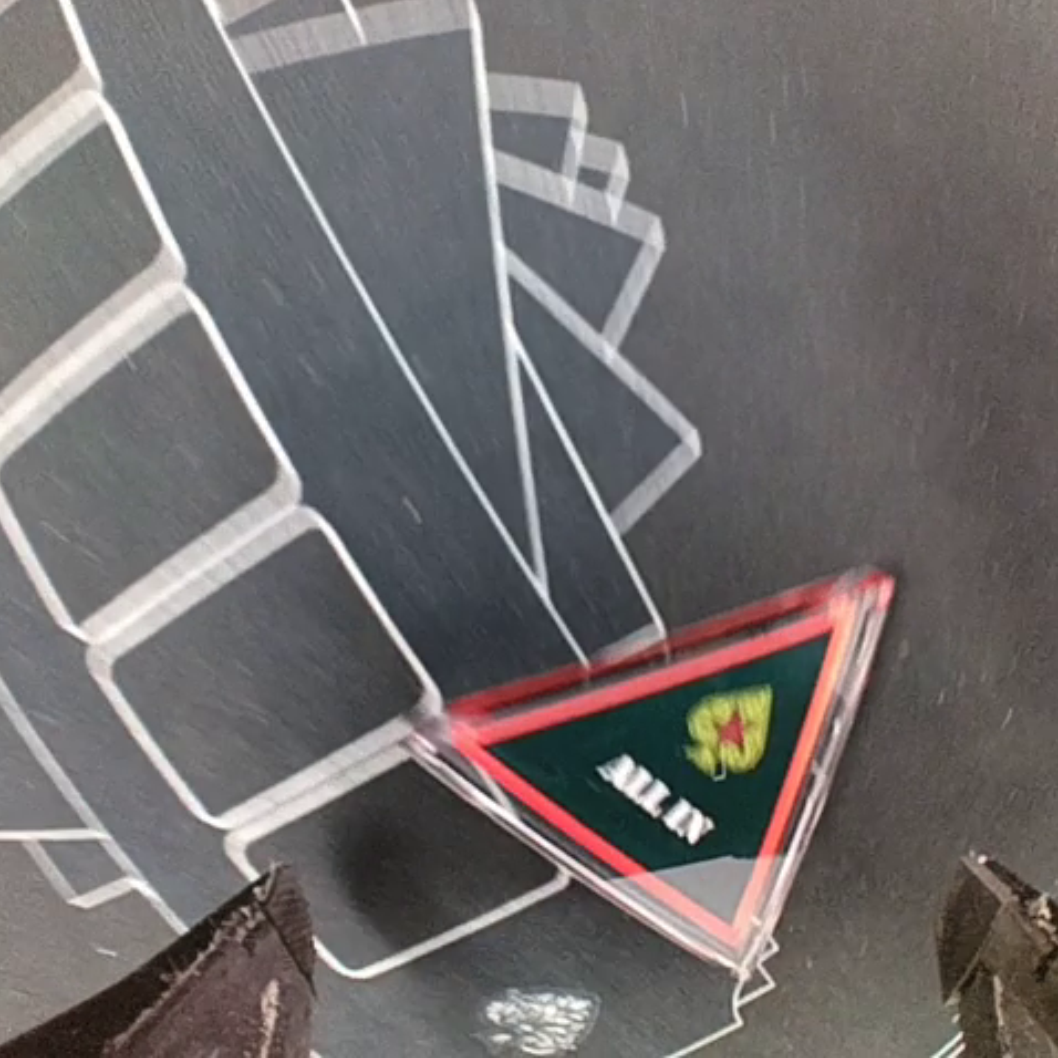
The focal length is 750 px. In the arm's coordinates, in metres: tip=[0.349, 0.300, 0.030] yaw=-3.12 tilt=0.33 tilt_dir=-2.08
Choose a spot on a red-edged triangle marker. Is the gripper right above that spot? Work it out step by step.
Red-edged triangle marker: pixel (667, 771)
Going straight down, the gripper lands at: (615, 860)
Error right in the picture ≈ 0.008 m
Error up in the picture ≈ 0.016 m
Picture right, in the arm's axes = (cos(yaw), sin(yaw)) = (cos(-3.12), sin(-3.12)) = (-1.000, -0.022)
Picture up, in the arm's axes = (-sin(yaw), cos(yaw)) = (0.022, -1.000)
Move = error right × picture right + error up × picture up = 0.008 × (-1.000, -0.022) + 0.016 × (0.022, -1.000) = (-0.008, -0.016) m
Target = tip + move = (0.349, 0.300) + (-0.008, -0.016) = (0.341, 0.284) m
Length of the move = √((-0.008)² + (-0.016)²) = 0.018 m
Lined up (within 0.02 m)? 0.018 < 0.02, so yes
